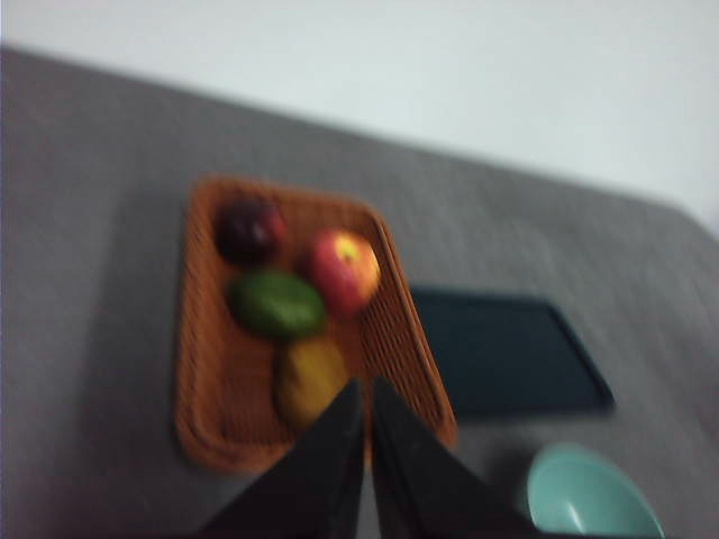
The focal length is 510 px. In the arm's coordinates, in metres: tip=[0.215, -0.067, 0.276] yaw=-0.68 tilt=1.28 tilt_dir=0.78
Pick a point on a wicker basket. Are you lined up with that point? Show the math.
Wicker basket: at (230, 429)
Where the gripper would land if lowered straight down: below the picture
Gap right in the picture ≈ -0.021 m
Gap up in the picture ≈ 0.142 m
Picture right, in the arm's axes = (cos(yaw), sin(yaw)) = (cos(-0.68), sin(-0.68)) = (0.778, -0.629)
Picture up, in the arm's axes = (-sin(yaw), cos(yaw)) = (0.629, 0.778)
Move = gap right × picture right + gap up × picture up = -0.021 × (0.778, -0.629) + 0.142 × (0.629, 0.778) = (0.073, 0.124) m
Target = tip + move = (0.215, -0.067) + (0.073, 0.124) = (0.288, 0.057) m
Distance to move = √(0.073² + 0.124²) = 0.144 m
Lined up (within 0.02 m)? 0.144 ≥ 0.02, so no
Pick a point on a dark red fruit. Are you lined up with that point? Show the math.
Dark red fruit: at (251, 227)
Where the gripper would land if lowered straight down: below the picture
Gap right in the picture ≈ -0.048 m
Gap up in the picture ≈ 0.303 m
Picture right, in the arm's axes = (cos(yaw), sin(yaw)) = (cos(-0.68), sin(-0.68)) = (0.778, -0.629)
Picture up, in the arm's axes = (-sin(yaw), cos(yaw)) = (0.629, 0.778)
Move = gap right × picture right + gap up × picture up = -0.048 × (0.778, -0.629) + 0.303 × (0.629, 0.778) = (0.153, 0.266) m
Target = tip + move = (0.215, -0.067) + (0.153, 0.266) = (0.368, 0.199) m
Distance to move = √(0.153² + 0.266²) = 0.307 m
Lined up (within 0.02 m)? 0.307 ≥ 0.02, so no
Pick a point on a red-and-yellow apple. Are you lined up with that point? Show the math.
Red-and-yellow apple: at (343, 268)
Where the gripper would land if lowered straight down: below the picture
Gap right in the picture ≈ 0.036 m
Gap up in the picture ≈ 0.270 m
Picture right, in the arm's axes = (cos(yaw), sin(yaw)) = (cos(-0.68), sin(-0.68)) = (0.778, -0.629)
Picture up, in the arm's axes = (-sin(yaw), cos(yaw)) = (0.629, 0.778)
Move = gap right × picture right + gap up × picture up = 0.036 × (0.778, -0.629) + 0.270 × (0.629, 0.778) = (0.198, 0.187) m
Target = tip + move = (0.215, -0.067) + (0.198, 0.187) = (0.413, 0.120) m
Distance to move = √(0.198² + 0.187²) = 0.272 m
Lined up (within 0.02 m)? 0.272 ≥ 0.02, so no
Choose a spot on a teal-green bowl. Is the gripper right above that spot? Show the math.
Teal-green bowl: at (580, 493)
Where the gripper would land if lowered straight down: below the picture
Gap right in the picture ≈ 0.275 m
Gap up in the picture ≈ 0.148 m
Picture right, in the arm's axes = (cos(yaw), sin(yaw)) = (cos(-0.68), sin(-0.68)) = (0.778, -0.629)
Picture up, in the arm's axes = (-sin(yaw), cos(yaw)) = (0.629, 0.778)
Move = gap right × picture right + gap up × picture up = 0.275 × (0.778, -0.629) + 0.148 × (0.629, 0.778) = (0.307, -0.058) m
Target = tip + move = (0.215, -0.067) + (0.307, -0.058) = (0.522, -0.125) m
Distance to move = √(0.307² + (-0.058)²) = 0.312 m
Lined up (within 0.02 m)? 0.312 ≥ 0.02, so no
